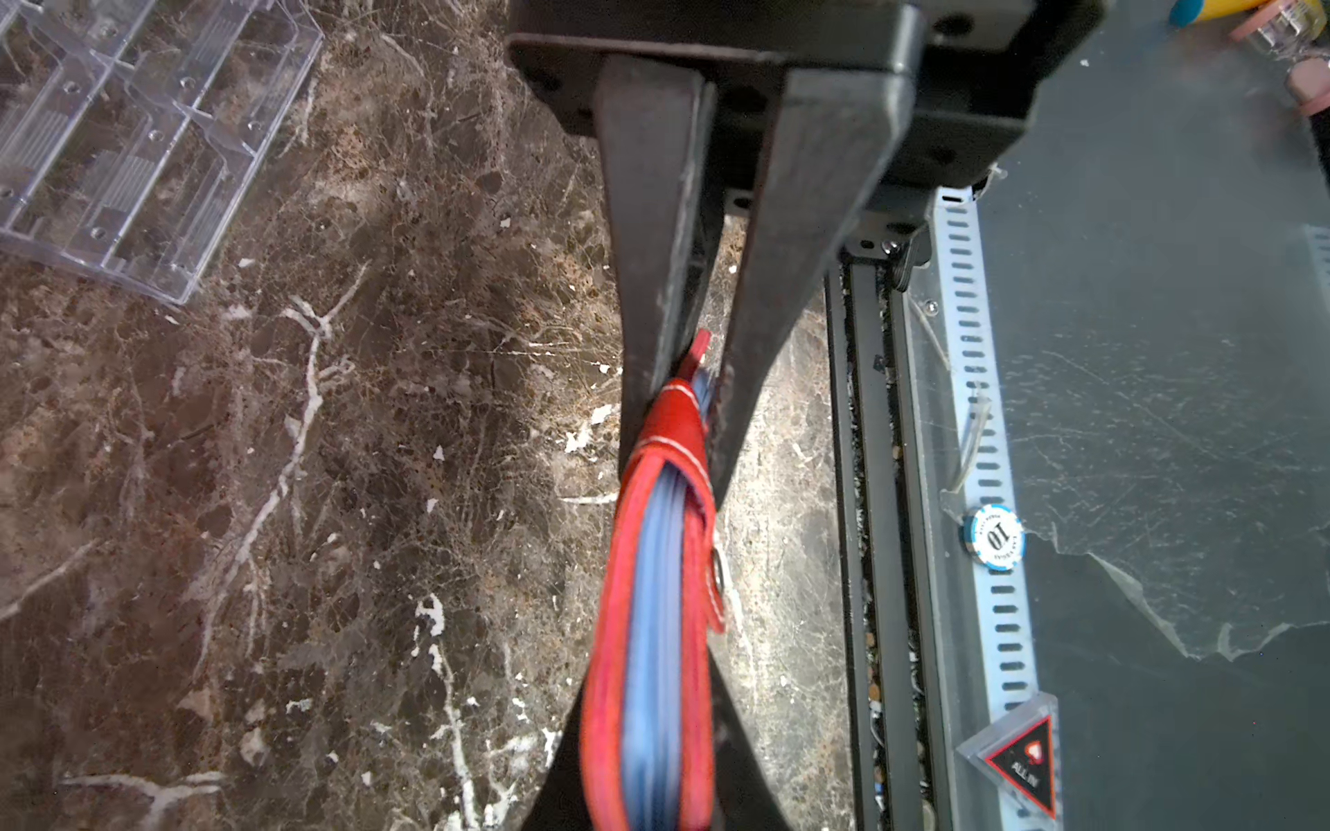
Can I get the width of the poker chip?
44 mm
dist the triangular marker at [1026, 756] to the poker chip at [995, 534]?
120 mm
